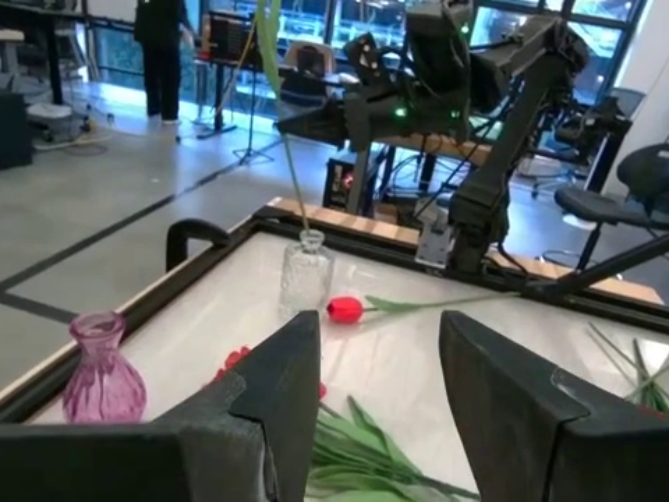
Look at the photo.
Q: Judging from the image, how far is the spot at pixel (386, 417) from the spot at pixel (116, 198)? Report lengths in m. Roughly is fine.
A: Approx. 2.9 metres.
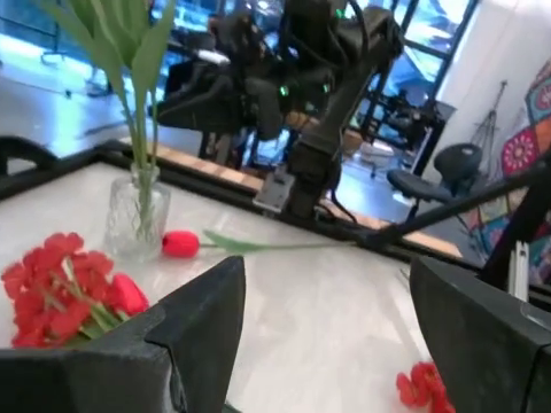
Q: Judging from the image, how far is the spot at pixel (335, 186) from the spot at pixel (433, 71)? Report lengths in m. Roughly is fine.
A: Approx. 3.8 metres.
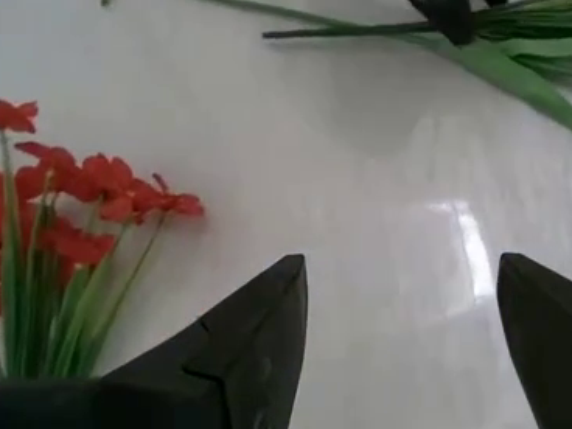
Q: Judging from the image, how far is the spot at pixel (408, 207) from the spot at pixel (249, 414)? Report lengths in m. Roughly is fine.
A: Approx. 0.2 metres.
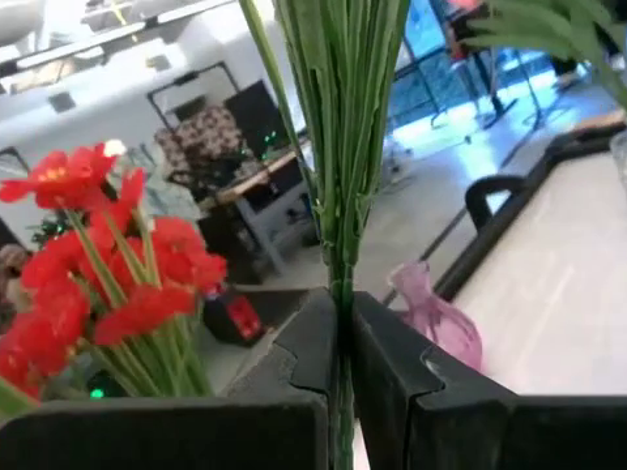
Q: Judging from the image, how far is the spot at pixel (406, 297) from the spot at pixel (314, 336)? Report lengths in m. Roughly is fine.
A: Approx. 0.3 metres.
